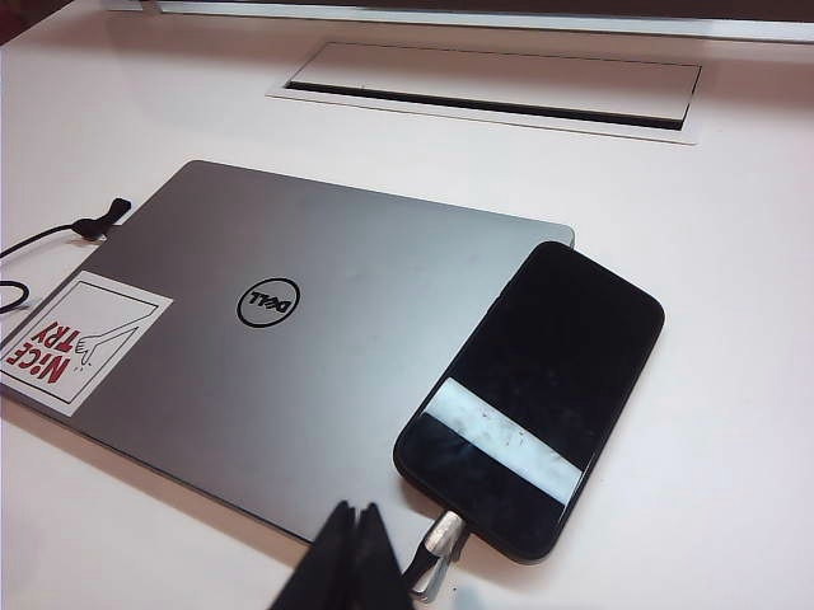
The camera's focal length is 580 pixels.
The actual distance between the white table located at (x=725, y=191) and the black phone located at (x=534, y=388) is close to 212 millimeters.
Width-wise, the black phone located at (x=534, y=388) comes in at 80 millimeters.
